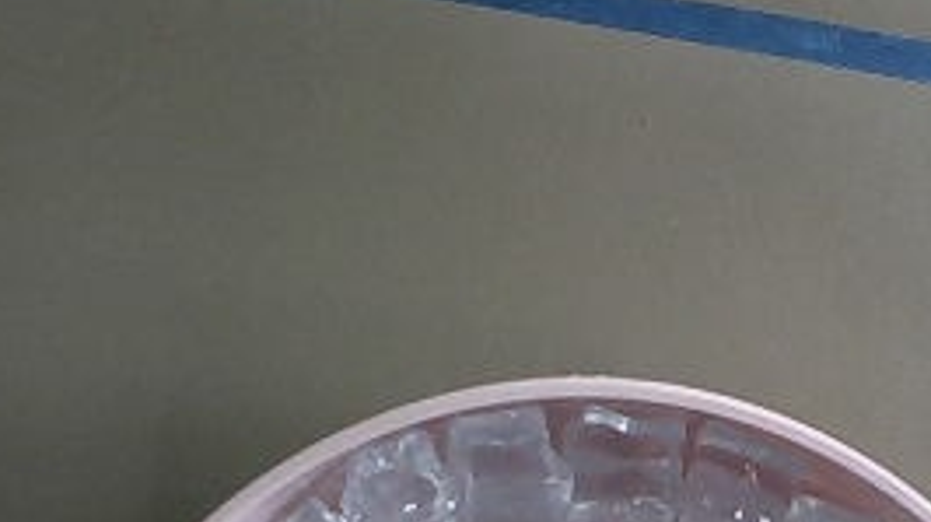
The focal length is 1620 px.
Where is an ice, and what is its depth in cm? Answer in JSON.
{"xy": [628, 457], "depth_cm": 34.6}
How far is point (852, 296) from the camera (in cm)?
39.2
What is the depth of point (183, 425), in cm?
39.1
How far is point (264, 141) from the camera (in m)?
0.39
